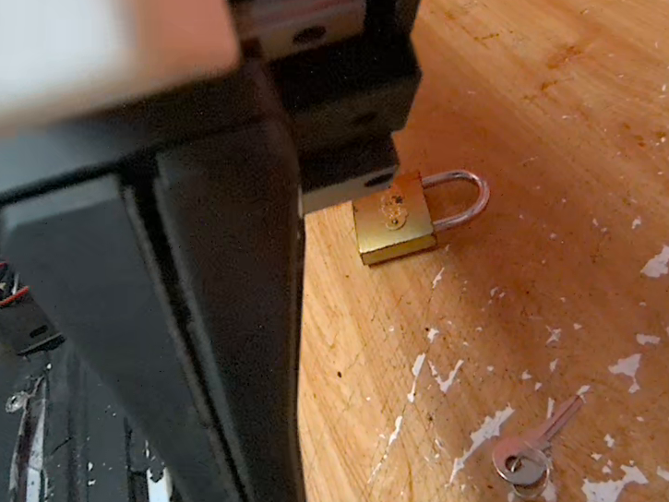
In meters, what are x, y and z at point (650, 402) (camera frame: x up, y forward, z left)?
(-0.055, 0.237, -0.123)

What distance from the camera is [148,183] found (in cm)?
9.4

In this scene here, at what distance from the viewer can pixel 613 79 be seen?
365 millimetres

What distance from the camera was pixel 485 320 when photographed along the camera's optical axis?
28.3 cm

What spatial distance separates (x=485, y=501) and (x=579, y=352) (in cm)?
7.2

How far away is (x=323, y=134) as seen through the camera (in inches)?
5.21

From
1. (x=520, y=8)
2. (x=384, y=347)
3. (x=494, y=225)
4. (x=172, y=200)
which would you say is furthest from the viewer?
(x=520, y=8)

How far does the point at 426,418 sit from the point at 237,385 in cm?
17.9

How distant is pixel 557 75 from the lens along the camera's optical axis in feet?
1.252

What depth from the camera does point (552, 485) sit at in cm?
22.8

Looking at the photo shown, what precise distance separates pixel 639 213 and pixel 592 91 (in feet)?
0.316

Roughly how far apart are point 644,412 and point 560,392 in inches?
1.24

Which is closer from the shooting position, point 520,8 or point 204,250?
point 204,250

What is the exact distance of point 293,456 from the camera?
10.3 cm

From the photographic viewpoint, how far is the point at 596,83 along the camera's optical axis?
36.6 centimetres

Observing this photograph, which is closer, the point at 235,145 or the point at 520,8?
the point at 235,145

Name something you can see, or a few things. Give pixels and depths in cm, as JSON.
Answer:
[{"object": "small brass padlock", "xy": [394, 220], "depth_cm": 32.1}, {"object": "loose silver key", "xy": [526, 454], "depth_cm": 23.6}]

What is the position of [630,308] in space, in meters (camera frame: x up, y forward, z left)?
(-0.023, 0.266, -0.129)
